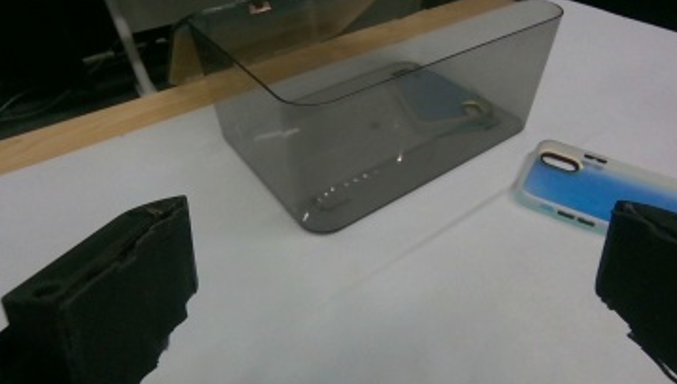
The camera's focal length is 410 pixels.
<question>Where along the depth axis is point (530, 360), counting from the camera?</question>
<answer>8.0 inches</answer>
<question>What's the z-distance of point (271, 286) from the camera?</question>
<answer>9.7 inches</answer>
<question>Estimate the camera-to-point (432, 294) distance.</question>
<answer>9.3 inches</answer>
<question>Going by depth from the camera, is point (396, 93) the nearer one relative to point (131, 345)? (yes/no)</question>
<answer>no</answer>
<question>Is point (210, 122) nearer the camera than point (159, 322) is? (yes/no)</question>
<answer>no</answer>
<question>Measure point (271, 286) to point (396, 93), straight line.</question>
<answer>5.3 inches</answer>
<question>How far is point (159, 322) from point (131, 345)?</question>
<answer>0.3 inches</answer>
